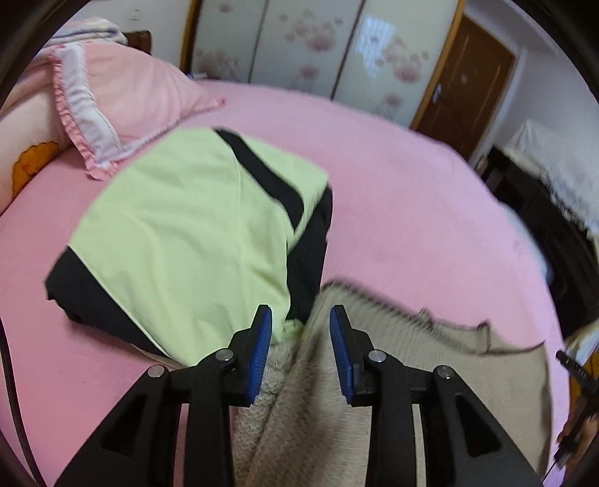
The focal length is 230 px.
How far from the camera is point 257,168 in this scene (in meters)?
0.265

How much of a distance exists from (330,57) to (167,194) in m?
1.785

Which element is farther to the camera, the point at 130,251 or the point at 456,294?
the point at 456,294

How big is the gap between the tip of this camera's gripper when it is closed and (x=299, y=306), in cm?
5.0

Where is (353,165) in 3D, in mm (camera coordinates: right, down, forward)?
(124, -201, 483)

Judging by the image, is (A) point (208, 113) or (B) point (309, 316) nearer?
(B) point (309, 316)

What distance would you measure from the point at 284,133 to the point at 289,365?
0.556 m

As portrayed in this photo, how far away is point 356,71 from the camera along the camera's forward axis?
1.298 meters

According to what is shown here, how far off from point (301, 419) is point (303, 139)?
56.8 centimetres

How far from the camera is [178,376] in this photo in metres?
0.069

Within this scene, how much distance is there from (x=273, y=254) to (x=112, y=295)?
13.9 cm

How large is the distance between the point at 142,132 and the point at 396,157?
683 millimetres

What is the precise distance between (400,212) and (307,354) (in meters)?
0.333

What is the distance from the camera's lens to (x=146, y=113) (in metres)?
0.368

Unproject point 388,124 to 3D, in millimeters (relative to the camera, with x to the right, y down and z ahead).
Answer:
(452, -648, 962)

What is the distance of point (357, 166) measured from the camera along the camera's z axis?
18.94 inches

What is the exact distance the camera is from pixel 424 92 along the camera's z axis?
1.293 meters

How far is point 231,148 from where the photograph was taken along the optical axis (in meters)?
0.276

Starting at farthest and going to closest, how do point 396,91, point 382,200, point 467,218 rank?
point 396,91 → point 467,218 → point 382,200

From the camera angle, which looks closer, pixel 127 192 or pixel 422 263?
pixel 127 192

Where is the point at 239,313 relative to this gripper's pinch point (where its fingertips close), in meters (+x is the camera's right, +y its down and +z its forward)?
(-0.042, 0.007, 0.026)

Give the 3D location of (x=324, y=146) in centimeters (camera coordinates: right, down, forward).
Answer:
(6.4, -26.8, 52.6)

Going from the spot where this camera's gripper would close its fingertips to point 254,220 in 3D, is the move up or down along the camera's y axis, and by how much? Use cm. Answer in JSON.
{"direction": "up", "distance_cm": 6.7}

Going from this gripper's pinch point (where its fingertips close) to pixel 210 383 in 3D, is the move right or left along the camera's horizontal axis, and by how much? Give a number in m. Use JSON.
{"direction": "left", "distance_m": 0.028}

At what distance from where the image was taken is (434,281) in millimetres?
291

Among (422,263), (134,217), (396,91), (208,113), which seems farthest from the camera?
(396,91)

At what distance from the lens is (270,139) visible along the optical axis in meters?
0.496
